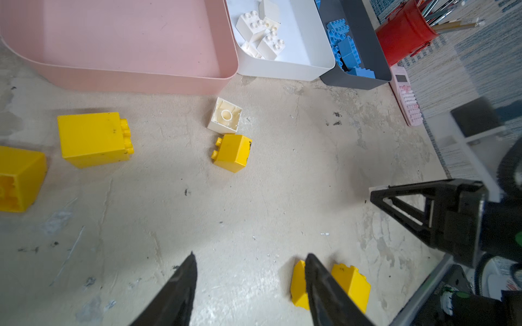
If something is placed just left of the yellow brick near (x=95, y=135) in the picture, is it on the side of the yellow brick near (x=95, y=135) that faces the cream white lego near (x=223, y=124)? No
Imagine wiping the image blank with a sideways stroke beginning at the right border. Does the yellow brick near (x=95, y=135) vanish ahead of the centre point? No
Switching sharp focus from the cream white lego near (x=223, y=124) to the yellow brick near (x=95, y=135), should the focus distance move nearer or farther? Nearer
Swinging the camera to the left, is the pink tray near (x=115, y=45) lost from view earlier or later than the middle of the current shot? Later
